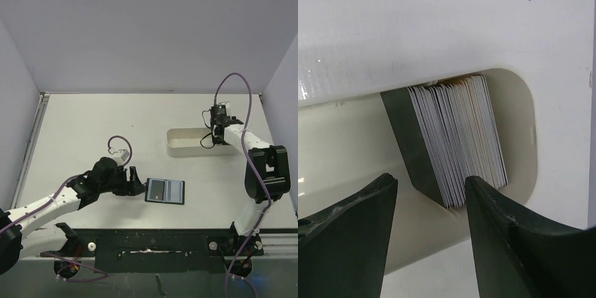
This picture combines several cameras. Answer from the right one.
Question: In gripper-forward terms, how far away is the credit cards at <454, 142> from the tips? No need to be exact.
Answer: 2 cm

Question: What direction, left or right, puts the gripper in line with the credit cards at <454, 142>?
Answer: right

